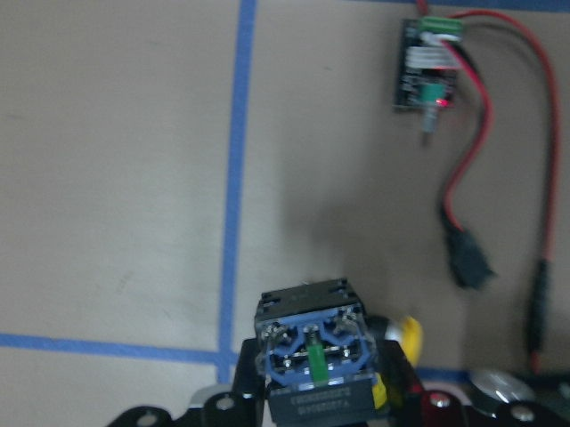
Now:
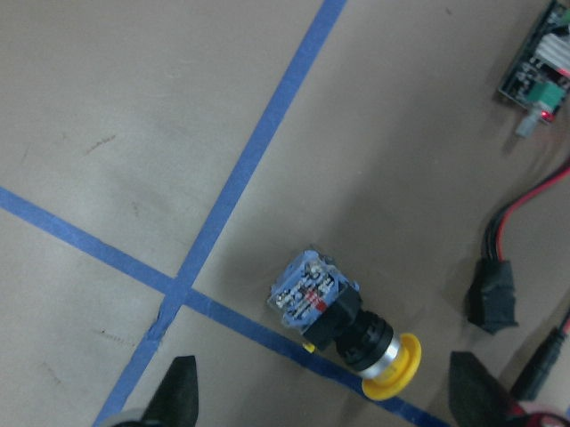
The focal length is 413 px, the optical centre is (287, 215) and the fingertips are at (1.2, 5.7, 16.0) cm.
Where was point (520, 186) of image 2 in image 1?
[451, 165]
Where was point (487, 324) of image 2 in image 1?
[469, 284]
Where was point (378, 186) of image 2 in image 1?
[334, 216]
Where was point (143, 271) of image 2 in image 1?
[193, 356]
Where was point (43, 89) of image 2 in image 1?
[70, 262]
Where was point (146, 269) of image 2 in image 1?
[195, 354]
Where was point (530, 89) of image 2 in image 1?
[420, 92]
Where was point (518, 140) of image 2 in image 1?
[429, 135]
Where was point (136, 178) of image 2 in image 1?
[159, 293]
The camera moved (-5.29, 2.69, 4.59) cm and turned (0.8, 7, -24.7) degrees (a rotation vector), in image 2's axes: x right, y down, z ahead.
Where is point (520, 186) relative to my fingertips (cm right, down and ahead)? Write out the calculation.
In image 1: (451, 165)
Lens distortion: small
With the camera's turn undone = (451, 165) rotated by (-0.8, -7, 24.7) degrees = (401, 232)
Disparity in x = 401 - 520 = -119 px
Pixels from centre = 401 - 287 = 114 px
Depth = (focal length · move right - pixels from centre · move ahead) / disparity = (413 · (-5.29) - 114 · 4.59) / (-119) = (-2184.77 - 523.26) / (-119) = -2708.03 / (-119) = 22.8 cm
Right of the camera = (x - centre x) · depth / focal length = (520 - 287) · 22.8 / 413 = 12.9 cm
Down from the camera = (y - centre y) · depth / focal length = (186 - 215) · 22.8 / 413 = -1.6 cm
Offset = (right, down, depth) - fingertips = (12.9, -1.6, 22.8) - (1.2, 5.7, 16.0) = (11.7, -7.3, 6.8) cm
Between the fingers? no
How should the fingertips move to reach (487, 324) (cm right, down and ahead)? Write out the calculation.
In image 1: (469, 284)
Lens distortion: small
With the camera's turn undone = (469, 284) rotated by (-0.8, -7, 24.7) degrees = (369, 344)
Disparity in x = 369 - 487 = -118 px
Pixels from centre = 369 - 287 = 82 px
Depth = (focal length · move right - pixels from centre · move ahead) / disparity = (413 · (-5.29) - 82 · 4.59) / (-118) = (-2184.77 - 376.38) / (-118) = -2561.15 / (-118) = 21.7 cm
Right of the camera = (x - centre x) · depth / focal length = (487 - 287) · 21.7 / 413 = 10.5 cm
Down from the camera = (y - centre y) · depth / focal length = (324 - 215) · 21.7 / 413 = 5.7 cm
Offset = (right, down, depth) - fingertips = (10.5, 5.7, 21.7) - (1.2, 5.7, 16.0) = (9.3, 0.0, 5.7) cm
Between the fingers? no
